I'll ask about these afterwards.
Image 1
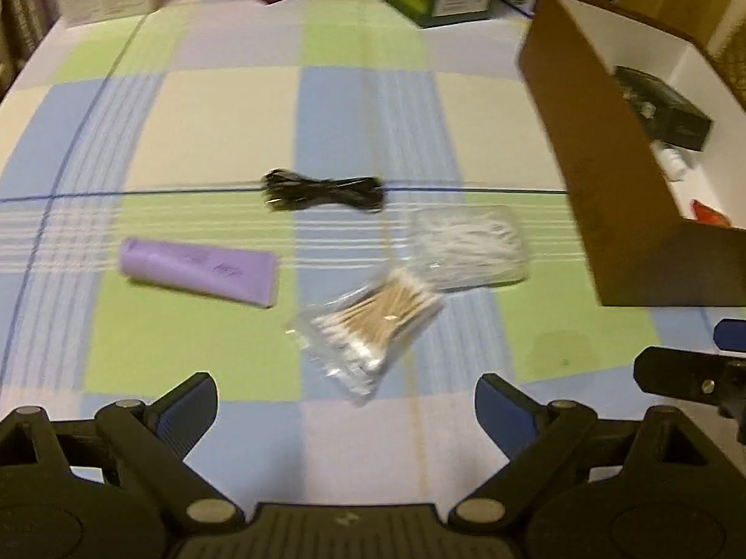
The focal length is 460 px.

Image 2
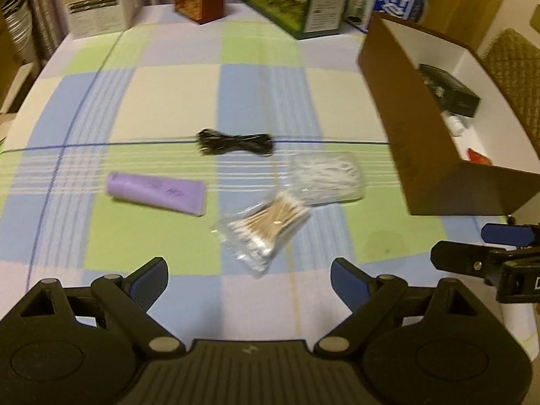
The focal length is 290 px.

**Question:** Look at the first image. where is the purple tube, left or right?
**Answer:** left

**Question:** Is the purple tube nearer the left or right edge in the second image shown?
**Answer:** left

